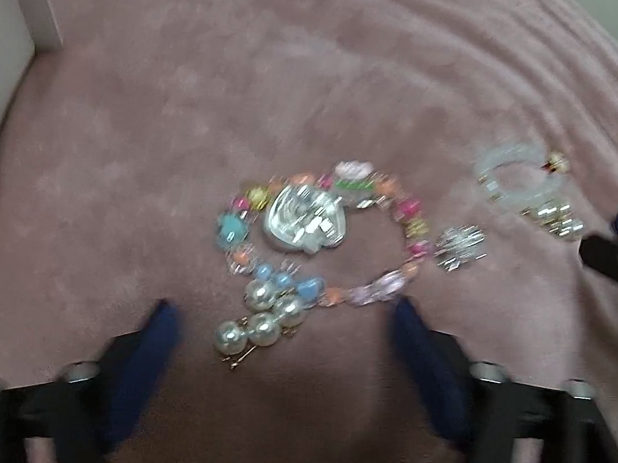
The picture puts the silver snowflake brooch near (459, 248) at a depth of 13 cm.
The picture puts the pink blanket near (278, 48) at a depth of 18 cm.
The picture puts the silver heart charm near (307, 219) at a depth of 13 cm.
The physical width of the silver heart charm near (307, 219) comes out to 3 cm.
